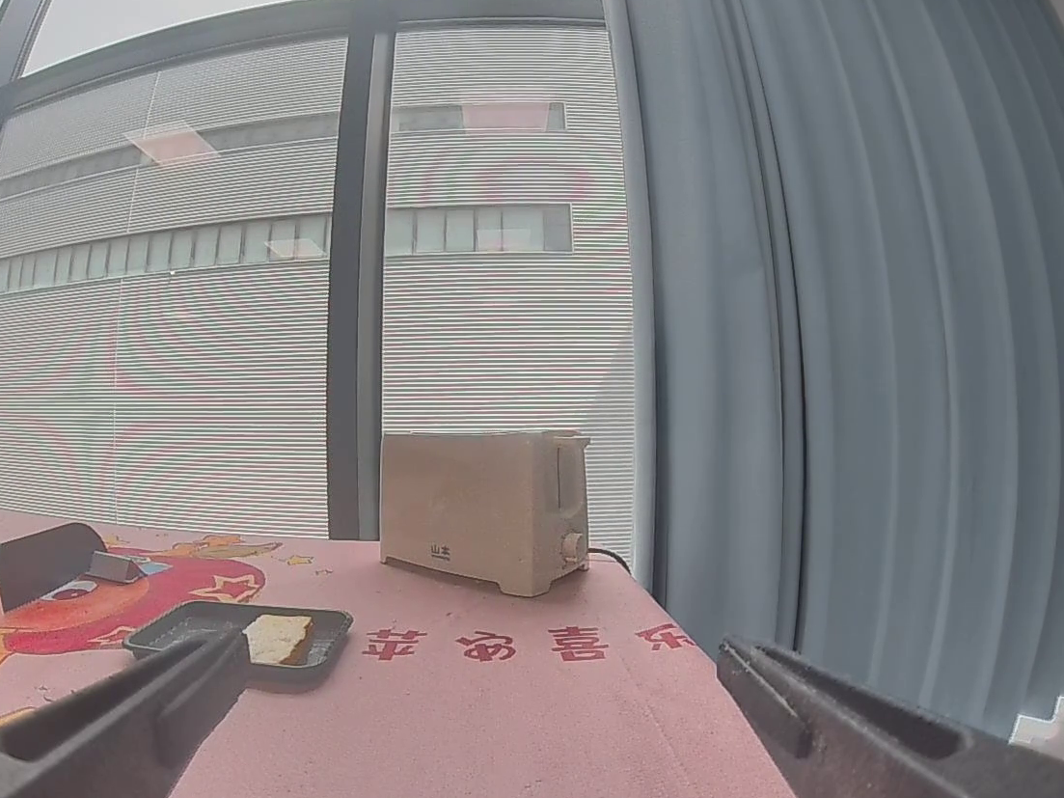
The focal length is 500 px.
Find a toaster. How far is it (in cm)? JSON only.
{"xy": [483, 505], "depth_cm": 49.9}
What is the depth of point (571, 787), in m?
0.197
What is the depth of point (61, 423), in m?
1.081
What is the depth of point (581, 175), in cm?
105.6
